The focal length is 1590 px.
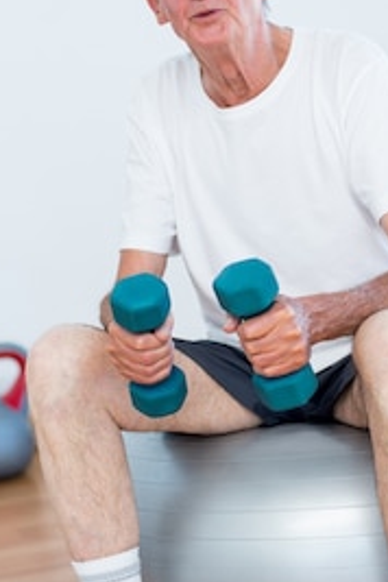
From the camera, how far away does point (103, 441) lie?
1892mm

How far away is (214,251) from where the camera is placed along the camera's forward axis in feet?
6.79

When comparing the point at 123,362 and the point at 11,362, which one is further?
the point at 11,362

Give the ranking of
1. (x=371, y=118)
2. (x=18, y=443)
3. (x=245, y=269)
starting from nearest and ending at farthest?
(x=245, y=269)
(x=371, y=118)
(x=18, y=443)

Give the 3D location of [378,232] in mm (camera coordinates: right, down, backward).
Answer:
(234, -75, -2009)

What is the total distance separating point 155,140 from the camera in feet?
6.87

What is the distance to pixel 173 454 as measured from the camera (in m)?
2.03

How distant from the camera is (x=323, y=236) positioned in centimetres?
200

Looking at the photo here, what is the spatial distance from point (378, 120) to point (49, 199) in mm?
2203

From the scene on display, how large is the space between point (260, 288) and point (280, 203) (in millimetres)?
411

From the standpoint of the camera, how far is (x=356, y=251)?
2.00 m

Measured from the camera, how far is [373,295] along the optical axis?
1.81 m

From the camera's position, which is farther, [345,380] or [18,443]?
[18,443]

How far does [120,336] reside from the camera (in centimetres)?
172

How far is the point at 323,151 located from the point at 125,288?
1.34 feet

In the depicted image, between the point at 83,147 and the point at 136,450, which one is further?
the point at 83,147

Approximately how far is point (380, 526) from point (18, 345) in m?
2.13

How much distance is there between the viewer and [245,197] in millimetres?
2020

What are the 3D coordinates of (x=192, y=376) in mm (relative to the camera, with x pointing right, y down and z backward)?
(-1, 105, -1964)

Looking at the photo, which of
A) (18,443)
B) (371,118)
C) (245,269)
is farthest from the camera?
(18,443)

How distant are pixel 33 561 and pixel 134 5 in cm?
166

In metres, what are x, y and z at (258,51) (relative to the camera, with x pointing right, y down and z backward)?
(0.08, -0.30, -2.00)

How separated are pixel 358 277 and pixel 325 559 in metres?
0.37
